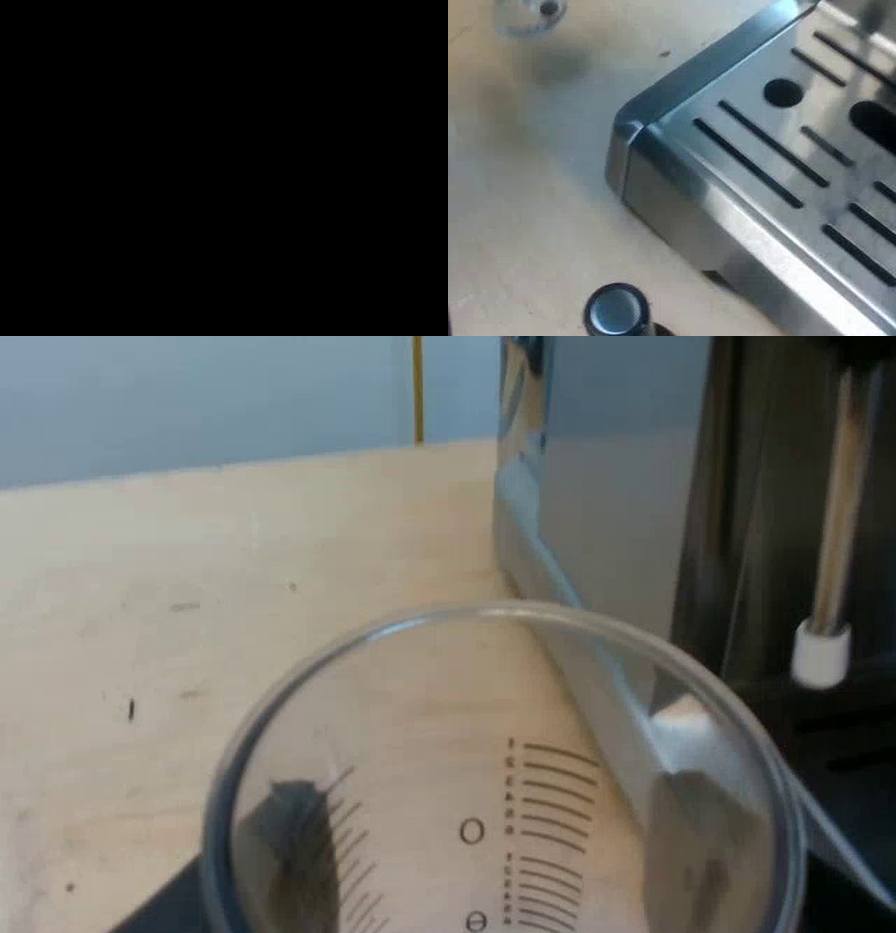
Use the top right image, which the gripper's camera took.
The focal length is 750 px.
Seen from the camera, point (593,25) lies further off than point (809,202) by about 155 mm.
Judging by eye, point (688,175) is 327 mm from the camera.
Relative to the camera, point (803,304) sits at a depth of 295 mm.
The actual distance between point (803,304) and point (809,202) is close to 44 mm.
The scene depth at point (583,288) is 359 mm.
